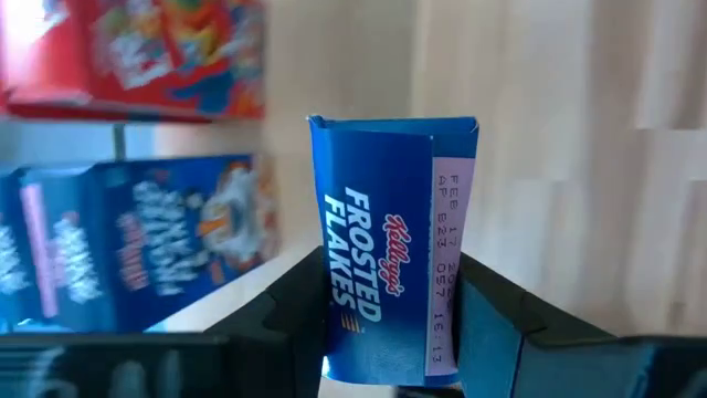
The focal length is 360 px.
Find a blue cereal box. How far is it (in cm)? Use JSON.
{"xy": [393, 165], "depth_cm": 7.4}
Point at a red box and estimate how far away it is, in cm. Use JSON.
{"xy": [108, 59], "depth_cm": 13.5}
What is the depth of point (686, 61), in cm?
27.6
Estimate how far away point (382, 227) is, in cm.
7.8
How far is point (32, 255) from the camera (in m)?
0.149
